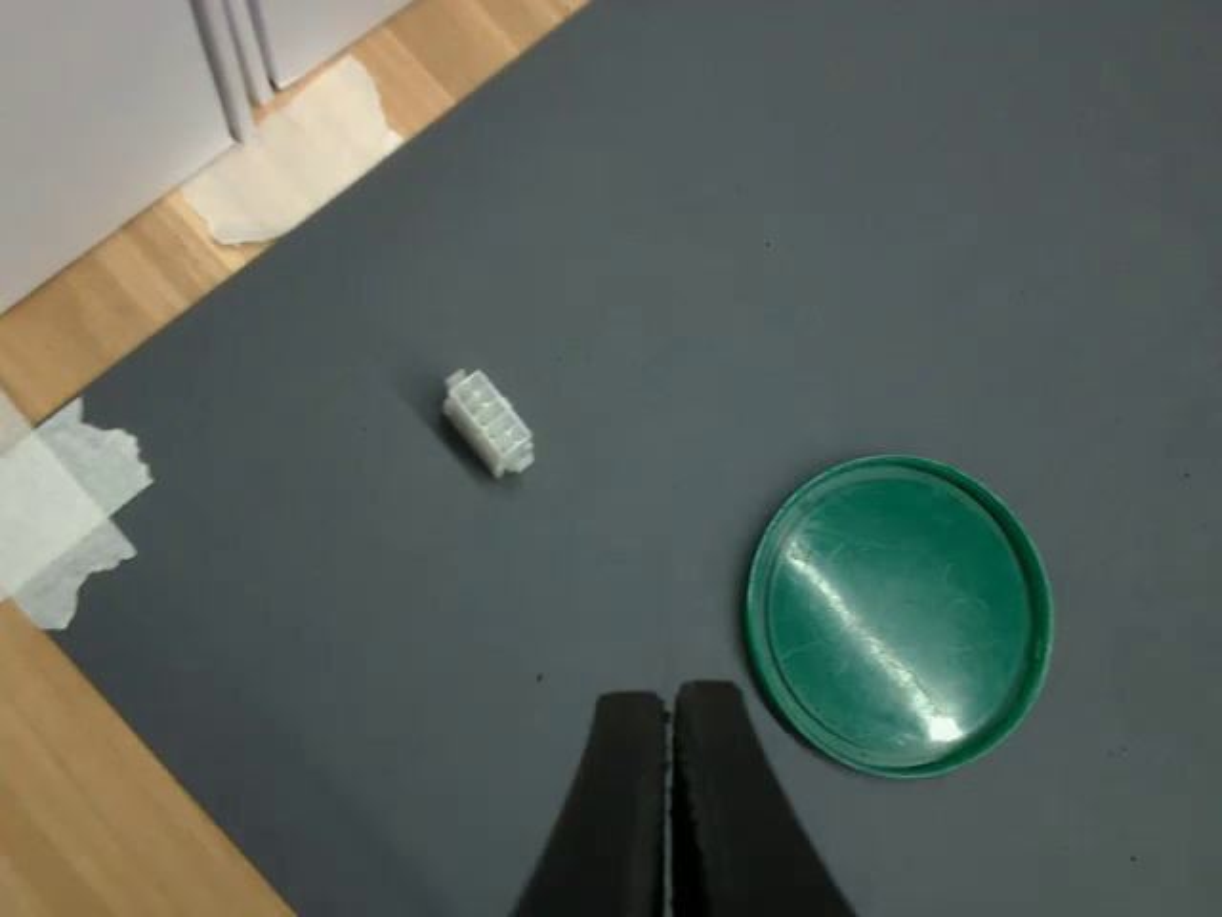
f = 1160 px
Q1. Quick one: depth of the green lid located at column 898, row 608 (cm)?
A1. 31.9

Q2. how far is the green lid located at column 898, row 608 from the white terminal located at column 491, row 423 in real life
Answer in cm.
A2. 12.2

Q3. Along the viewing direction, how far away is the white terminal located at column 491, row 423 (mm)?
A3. 303

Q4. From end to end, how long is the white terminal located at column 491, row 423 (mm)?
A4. 32

